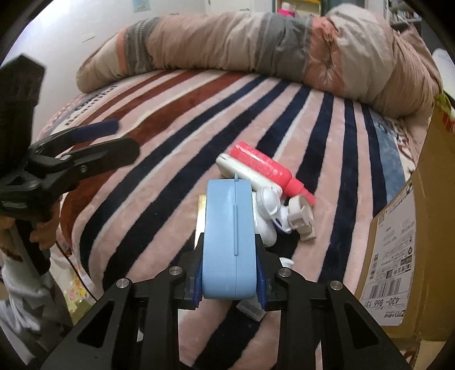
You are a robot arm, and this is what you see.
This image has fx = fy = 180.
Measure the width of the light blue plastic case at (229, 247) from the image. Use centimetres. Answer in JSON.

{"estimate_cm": 2.8}

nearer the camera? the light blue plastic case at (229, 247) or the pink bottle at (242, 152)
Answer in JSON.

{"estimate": "light blue plastic case"}

